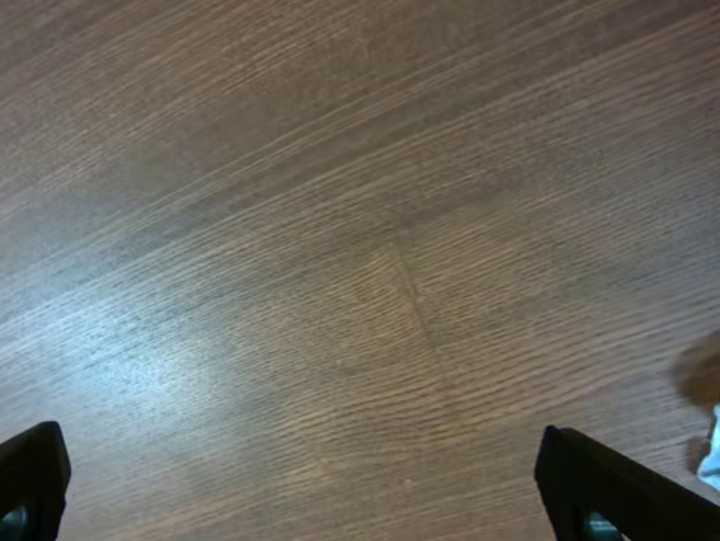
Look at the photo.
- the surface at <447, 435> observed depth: 10 in
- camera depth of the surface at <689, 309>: 9 in
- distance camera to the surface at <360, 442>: 10 in
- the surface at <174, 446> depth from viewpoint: 10 in
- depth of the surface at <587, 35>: 9 in
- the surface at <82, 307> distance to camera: 10 in
